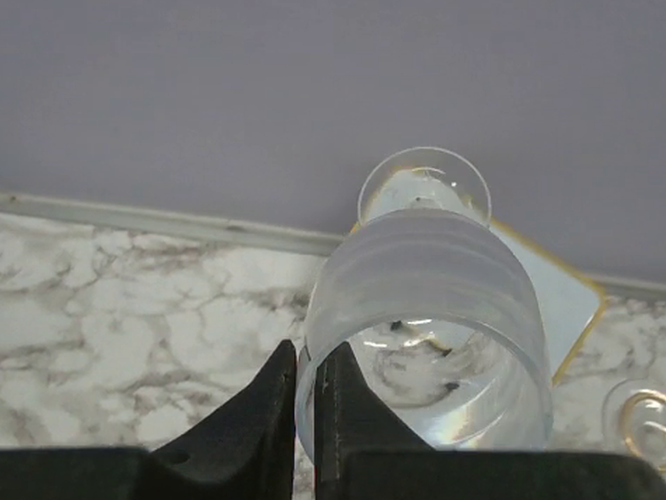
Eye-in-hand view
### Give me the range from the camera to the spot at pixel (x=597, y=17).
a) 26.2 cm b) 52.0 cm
b) 52.0 cm

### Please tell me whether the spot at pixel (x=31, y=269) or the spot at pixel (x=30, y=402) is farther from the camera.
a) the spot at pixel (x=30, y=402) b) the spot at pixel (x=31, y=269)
b) the spot at pixel (x=31, y=269)

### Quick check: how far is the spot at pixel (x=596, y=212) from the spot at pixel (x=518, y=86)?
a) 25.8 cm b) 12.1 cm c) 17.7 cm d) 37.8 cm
a) 25.8 cm

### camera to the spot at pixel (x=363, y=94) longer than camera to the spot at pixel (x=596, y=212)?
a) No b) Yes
a) No

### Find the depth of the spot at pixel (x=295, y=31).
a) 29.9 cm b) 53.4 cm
b) 53.4 cm

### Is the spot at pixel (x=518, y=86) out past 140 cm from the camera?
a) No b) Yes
a) No

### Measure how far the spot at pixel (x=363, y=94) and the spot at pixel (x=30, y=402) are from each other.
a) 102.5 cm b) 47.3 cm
b) 47.3 cm

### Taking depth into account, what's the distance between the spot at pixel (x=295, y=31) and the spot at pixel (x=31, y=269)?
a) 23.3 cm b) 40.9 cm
b) 40.9 cm

